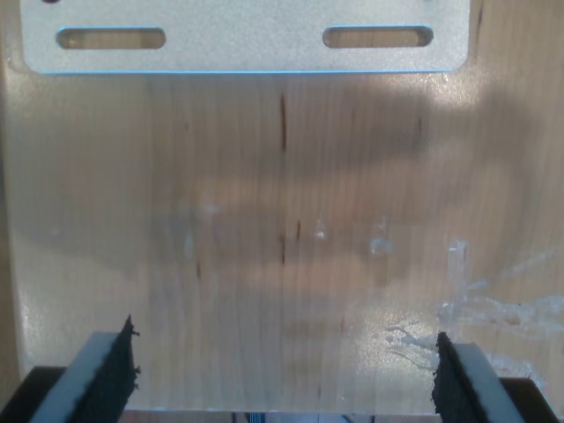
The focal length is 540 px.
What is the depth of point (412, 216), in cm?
15.9
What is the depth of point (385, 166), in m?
0.156
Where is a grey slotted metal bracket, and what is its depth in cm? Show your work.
Position in the image: (242, 40)
Opposite edges: (21, 37), (468, 37)
Apparent size = 468 - 21 = 447 px
Physical size ≈ 12.2 cm
Depth = focal length × physical size / apparent size = 540 × 12.2 / 447 = 14.7 cm
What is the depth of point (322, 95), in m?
0.152
